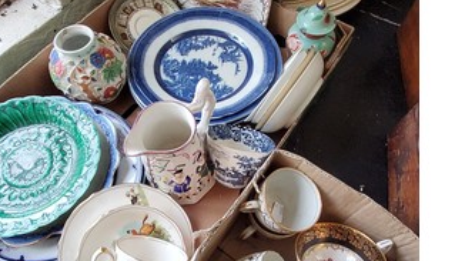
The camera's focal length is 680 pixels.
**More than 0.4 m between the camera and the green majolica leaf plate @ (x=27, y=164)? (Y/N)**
Y

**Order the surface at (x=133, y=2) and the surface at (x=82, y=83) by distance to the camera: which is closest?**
the surface at (x=82, y=83)

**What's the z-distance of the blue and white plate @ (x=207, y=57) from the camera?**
1.095 m

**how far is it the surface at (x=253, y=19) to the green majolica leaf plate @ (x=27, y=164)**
0.424 m

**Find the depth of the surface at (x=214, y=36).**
1.115 m

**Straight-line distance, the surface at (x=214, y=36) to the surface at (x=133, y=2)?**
0.160 m

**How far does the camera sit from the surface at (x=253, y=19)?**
1.101 m

